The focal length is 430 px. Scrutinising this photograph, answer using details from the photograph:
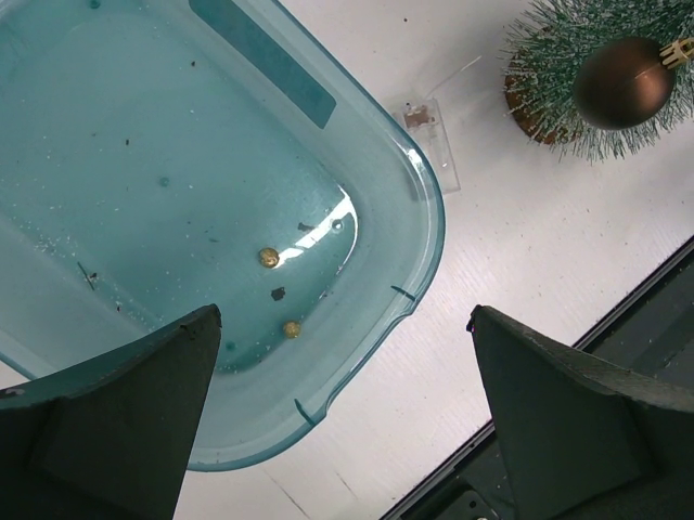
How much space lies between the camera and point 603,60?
22.0cm

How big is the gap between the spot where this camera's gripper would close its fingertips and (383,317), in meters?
0.127

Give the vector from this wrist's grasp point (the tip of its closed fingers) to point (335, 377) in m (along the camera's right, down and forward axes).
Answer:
(-0.007, 0.053, 0.121)

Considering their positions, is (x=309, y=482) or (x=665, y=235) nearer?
(x=309, y=482)

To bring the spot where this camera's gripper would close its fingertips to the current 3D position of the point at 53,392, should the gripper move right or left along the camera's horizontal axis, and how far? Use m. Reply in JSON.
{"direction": "left", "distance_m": 0.052}

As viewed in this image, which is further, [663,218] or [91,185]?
[663,218]

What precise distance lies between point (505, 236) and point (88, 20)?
1.196ft

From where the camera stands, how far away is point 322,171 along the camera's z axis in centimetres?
33.8

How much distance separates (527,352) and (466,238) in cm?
27.5

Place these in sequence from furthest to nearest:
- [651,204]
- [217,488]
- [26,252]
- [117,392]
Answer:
1. [651,204]
2. [217,488]
3. [26,252]
4. [117,392]

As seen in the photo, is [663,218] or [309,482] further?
[663,218]

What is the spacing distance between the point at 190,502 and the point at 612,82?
0.404 metres

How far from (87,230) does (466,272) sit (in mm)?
302

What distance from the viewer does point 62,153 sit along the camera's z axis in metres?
0.301

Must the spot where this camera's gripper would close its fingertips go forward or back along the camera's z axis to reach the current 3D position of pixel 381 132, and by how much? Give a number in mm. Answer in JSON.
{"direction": "forward", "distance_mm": 115}

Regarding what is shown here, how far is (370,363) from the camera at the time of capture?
358 millimetres

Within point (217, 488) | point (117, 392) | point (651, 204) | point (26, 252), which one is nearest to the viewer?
point (117, 392)

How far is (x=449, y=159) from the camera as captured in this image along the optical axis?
341 millimetres

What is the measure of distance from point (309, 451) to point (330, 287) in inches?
5.43

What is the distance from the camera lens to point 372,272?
1.047 ft

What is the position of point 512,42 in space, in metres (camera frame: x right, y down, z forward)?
(0.141, -0.194, 0.365)

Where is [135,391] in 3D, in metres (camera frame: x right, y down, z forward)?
(-0.046, 0.027, 0.091)

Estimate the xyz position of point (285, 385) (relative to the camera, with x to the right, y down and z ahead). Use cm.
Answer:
(-5.0, 9.3, 33.4)

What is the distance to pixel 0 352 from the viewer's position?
9.01 inches

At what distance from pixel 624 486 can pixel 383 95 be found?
0.329 metres

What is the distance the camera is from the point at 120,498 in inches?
3.38

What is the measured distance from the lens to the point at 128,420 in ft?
0.290
